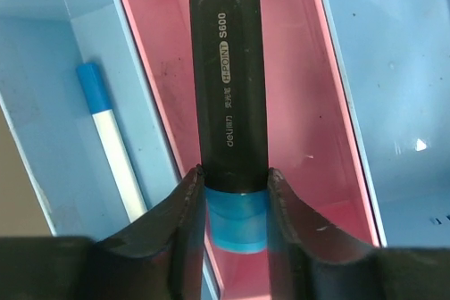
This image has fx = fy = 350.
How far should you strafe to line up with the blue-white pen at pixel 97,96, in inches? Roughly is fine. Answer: 3 inches left
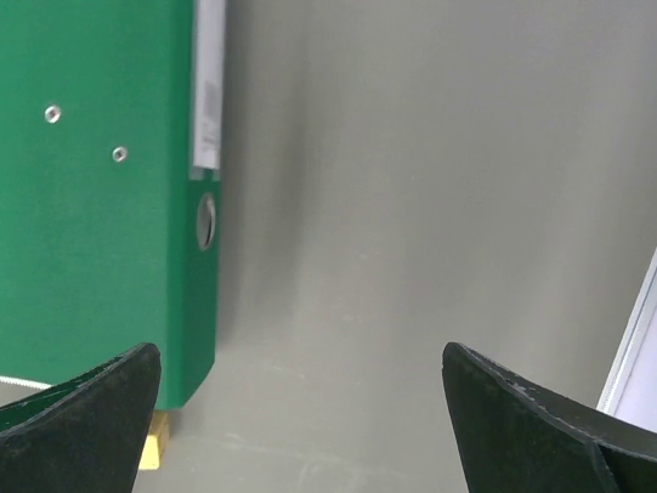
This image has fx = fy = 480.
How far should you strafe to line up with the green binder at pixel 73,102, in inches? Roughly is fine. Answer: 4 inches left
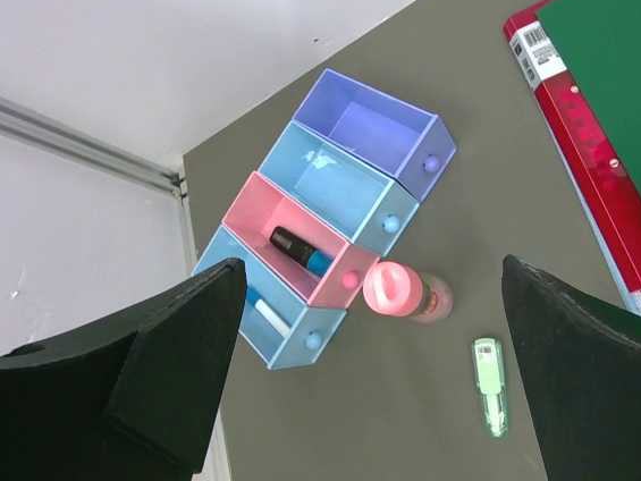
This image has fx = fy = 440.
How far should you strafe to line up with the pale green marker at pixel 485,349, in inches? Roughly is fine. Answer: 4 inches right
